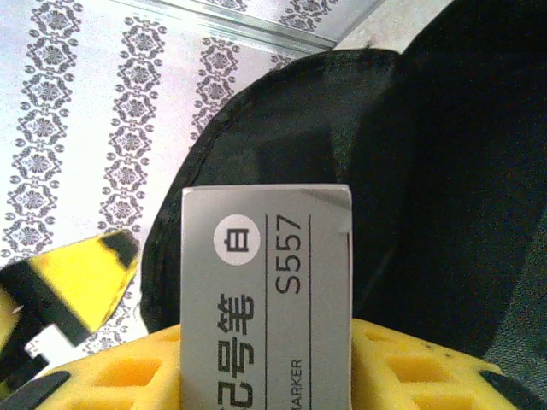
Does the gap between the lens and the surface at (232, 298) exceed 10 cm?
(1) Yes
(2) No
(2)

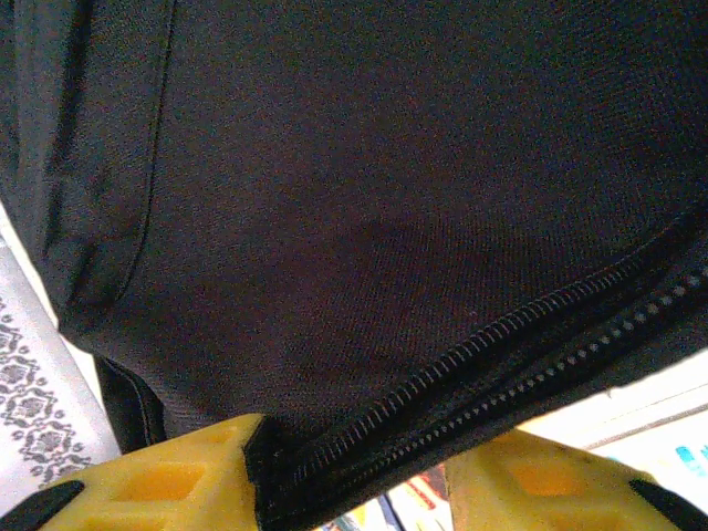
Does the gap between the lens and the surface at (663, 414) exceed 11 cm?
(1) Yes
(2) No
(1)

